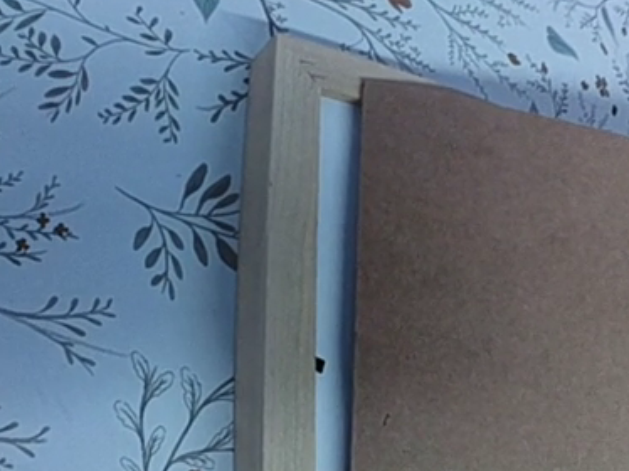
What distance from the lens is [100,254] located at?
0.174 metres

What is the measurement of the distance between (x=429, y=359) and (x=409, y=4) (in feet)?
0.564

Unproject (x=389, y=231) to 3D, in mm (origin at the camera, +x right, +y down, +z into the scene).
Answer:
(26, -1, 198)

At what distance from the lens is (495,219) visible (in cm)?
20.6

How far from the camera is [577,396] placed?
19.5cm

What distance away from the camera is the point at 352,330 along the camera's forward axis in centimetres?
19.2

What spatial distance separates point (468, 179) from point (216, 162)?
93 millimetres

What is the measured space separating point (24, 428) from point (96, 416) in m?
0.023

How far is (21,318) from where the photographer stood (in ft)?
0.518

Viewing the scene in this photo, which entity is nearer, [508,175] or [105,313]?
[105,313]

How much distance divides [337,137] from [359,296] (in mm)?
57

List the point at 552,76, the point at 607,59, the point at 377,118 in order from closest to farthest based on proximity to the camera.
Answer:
the point at 377,118 < the point at 552,76 < the point at 607,59

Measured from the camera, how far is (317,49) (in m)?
0.198

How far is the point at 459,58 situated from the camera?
27.2 centimetres

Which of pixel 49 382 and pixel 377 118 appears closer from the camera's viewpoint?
pixel 49 382

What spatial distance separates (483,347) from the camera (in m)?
0.195

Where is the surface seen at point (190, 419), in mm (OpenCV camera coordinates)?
(-41, 60, 178)

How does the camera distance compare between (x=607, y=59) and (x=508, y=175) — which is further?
(x=607, y=59)

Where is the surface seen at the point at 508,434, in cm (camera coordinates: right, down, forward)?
(6.9, 7.1, 18.8)

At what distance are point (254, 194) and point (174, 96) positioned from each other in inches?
1.87

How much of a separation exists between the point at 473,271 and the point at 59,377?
0.144m

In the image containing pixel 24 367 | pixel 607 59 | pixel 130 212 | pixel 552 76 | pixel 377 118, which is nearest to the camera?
pixel 24 367

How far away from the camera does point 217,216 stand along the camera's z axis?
19.6 cm
